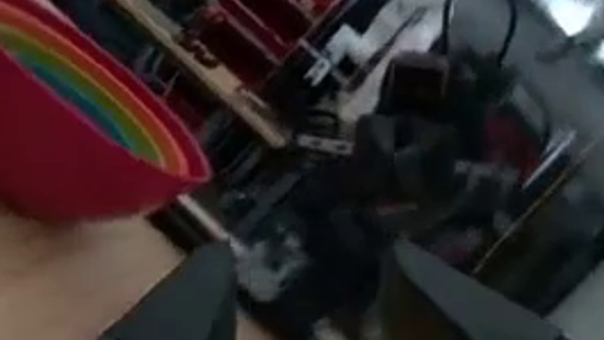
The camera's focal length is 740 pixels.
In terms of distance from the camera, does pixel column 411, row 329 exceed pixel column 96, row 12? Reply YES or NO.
NO

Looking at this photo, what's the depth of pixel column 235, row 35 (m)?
3.97

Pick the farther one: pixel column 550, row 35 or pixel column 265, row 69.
pixel column 550, row 35

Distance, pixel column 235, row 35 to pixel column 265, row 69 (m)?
0.24

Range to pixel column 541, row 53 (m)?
4.96

